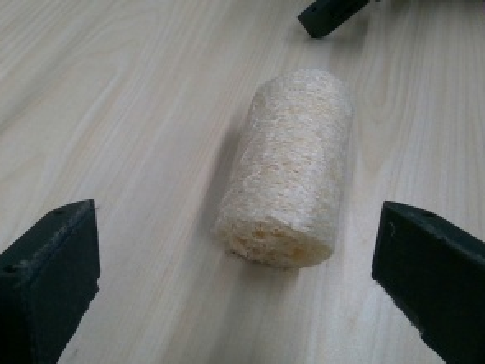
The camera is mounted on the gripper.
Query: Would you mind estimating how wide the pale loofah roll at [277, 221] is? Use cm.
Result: ~4.3 cm
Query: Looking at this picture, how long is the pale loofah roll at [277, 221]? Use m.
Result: ~0.087 m
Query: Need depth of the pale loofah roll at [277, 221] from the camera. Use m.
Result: ~0.124 m
